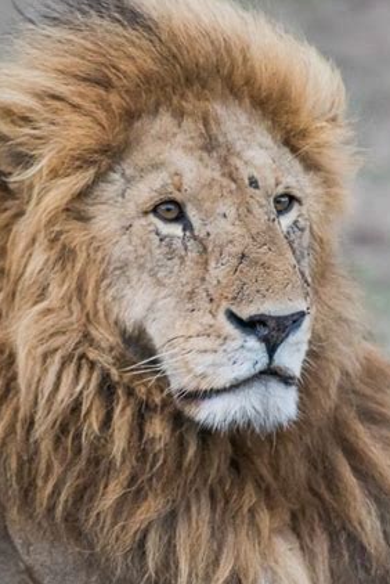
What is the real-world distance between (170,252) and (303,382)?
0.62 metres

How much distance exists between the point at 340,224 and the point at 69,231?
1084 millimetres

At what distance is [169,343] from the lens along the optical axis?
8.92 metres

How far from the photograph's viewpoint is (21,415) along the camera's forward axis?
9357 millimetres

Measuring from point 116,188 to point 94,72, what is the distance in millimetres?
352

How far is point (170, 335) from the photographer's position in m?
8.92

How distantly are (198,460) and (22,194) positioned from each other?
0.82m

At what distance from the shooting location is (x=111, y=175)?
9422 mm

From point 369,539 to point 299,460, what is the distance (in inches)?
14.3

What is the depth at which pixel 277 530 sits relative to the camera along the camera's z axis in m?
9.53

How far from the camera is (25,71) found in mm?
9665

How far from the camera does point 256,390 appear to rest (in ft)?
28.7

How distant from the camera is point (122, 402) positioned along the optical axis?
9.19 metres

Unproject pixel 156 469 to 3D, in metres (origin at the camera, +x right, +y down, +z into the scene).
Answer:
(-0.09, 0.43, 9.26)

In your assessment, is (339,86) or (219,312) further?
(339,86)

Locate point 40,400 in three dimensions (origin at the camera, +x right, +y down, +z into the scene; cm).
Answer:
(-37, 26, 926)

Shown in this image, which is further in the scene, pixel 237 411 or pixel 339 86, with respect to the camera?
pixel 339 86

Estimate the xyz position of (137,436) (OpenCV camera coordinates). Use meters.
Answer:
(-0.14, 0.35, 9.24)

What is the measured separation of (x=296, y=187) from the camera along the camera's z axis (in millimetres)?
9611

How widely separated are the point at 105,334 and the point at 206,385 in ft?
1.70
